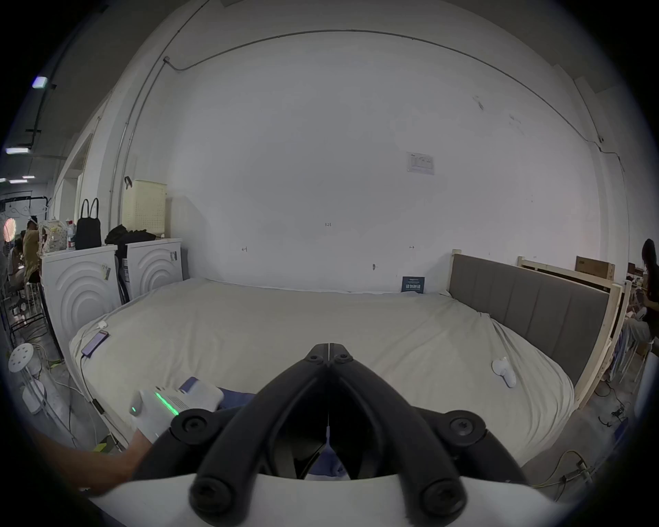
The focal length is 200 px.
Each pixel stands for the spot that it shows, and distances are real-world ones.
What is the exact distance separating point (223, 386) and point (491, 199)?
205.1 centimetres

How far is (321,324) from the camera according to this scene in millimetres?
811

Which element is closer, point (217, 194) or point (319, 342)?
point (319, 342)

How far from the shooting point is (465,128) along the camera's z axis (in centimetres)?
115.6

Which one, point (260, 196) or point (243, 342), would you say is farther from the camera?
point (260, 196)

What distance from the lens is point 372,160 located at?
1272 mm

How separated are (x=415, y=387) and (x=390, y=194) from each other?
122.0 cm

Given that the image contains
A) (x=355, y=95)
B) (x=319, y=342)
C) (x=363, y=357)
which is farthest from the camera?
(x=355, y=95)

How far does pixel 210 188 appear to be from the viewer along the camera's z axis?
1.383 metres

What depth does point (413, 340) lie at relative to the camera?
2.190 ft

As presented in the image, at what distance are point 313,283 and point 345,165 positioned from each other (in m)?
0.894

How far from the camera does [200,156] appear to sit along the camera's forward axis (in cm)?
134.9

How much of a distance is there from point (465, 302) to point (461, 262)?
0.269m

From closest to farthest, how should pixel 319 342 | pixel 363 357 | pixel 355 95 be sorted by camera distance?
pixel 363 357 → pixel 319 342 → pixel 355 95

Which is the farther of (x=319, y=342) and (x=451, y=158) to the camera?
(x=451, y=158)

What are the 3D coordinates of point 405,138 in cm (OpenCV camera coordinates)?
(58.3, -96.3, 122.6)

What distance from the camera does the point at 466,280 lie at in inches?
40.56

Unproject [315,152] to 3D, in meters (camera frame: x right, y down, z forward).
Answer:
(-0.101, -0.818, 1.290)

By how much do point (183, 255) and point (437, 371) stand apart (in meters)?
2.018

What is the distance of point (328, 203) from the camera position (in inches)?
52.59

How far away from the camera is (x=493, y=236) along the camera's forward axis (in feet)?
4.171

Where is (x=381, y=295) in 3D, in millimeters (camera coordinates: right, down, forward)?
(339, 207, 1244)

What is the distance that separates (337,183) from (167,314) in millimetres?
1313
